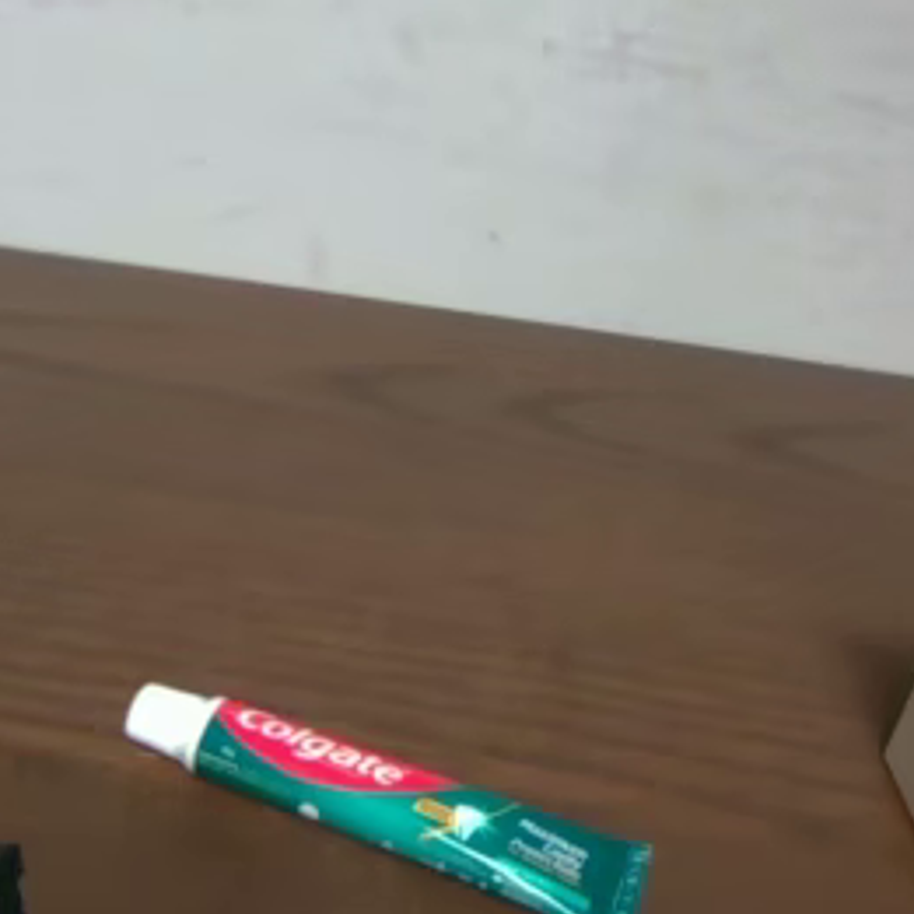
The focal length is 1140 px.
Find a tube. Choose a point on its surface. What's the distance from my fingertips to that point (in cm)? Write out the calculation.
Where the fingertips would meet: pixel (540, 895), depth ≈ 9.5 cm
Tube: pixel (562, 870), depth ≈ 29.7 cm
Forward = object depth - fingertip depth = 29.7 - 9.5 = 20.2 cm
Right of the fingertips ≈ 0.3 cm
Down from the fingertips ≈ 6.5 cm
Distance = √(forward² + right² + down²) = √(20.2² + 0.3² + 6.5²) = 21.2 cm
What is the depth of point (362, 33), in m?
0.529
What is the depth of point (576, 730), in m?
0.356
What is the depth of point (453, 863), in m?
0.295
